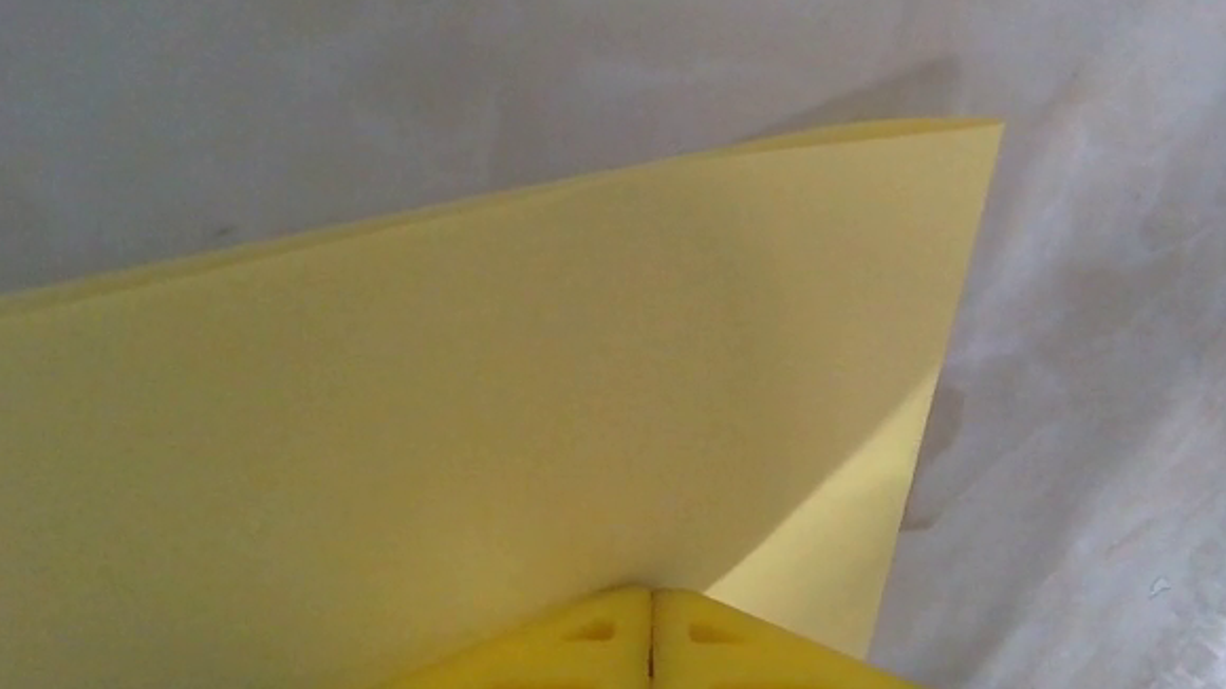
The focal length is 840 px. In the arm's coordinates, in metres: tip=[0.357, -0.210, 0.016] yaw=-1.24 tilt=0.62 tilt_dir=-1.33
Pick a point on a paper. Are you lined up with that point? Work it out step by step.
Paper: pixel (472, 406)
Going straight down, the gripper lands at: (644, 622)
Gap right in the picture ≈ -0.017 m
Gap up in the picture ≈ 0.037 m
Picture right, in the arm's axes = (cos(yaw), sin(yaw)) = (cos(-1.24), sin(-1.24)) = (0.325, -0.946)
Picture up, in the arm's axes = (-sin(yaw), cos(yaw)) = (0.946, 0.325)
Move = gap right × picture right + gap up × picture up = -0.017 × (0.325, -0.946) + 0.037 × (0.946, 0.325) = (0.029, 0.028) m
Target = tip + move = (0.357, -0.210) + (0.029, 0.028) = (0.386, -0.182) m
Distance to move = √(0.029² + 0.028²) = 0.040 m
Lined up (within 0.02 m)? 0.040 ≥ 0.02, so no
